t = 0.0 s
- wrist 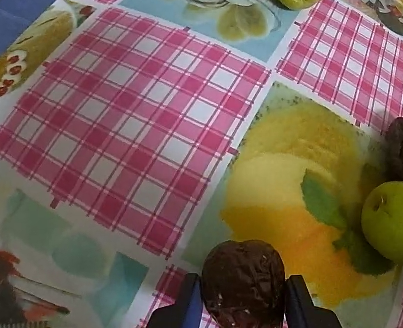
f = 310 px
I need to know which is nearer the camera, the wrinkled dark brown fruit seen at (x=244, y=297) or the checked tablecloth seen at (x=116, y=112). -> wrinkled dark brown fruit
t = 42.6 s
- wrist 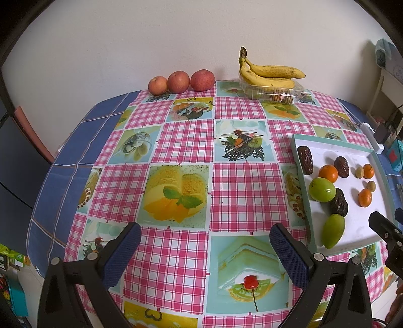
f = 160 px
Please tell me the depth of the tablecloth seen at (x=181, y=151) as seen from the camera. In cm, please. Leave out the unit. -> 30.8
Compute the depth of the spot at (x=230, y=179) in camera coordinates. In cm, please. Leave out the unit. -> 26.2
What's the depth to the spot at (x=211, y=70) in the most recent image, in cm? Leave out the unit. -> 46.3
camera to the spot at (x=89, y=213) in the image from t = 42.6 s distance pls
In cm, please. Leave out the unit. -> 25.0
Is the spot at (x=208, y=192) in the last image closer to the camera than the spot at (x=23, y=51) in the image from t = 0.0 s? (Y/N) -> N
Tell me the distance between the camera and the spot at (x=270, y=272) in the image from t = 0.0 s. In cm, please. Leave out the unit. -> 10.0
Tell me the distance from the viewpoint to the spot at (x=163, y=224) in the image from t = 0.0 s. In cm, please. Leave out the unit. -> 13.6
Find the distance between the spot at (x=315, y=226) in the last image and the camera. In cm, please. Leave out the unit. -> 19.3
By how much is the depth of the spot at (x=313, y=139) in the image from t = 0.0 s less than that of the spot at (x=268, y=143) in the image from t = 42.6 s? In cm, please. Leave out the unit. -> 13.6
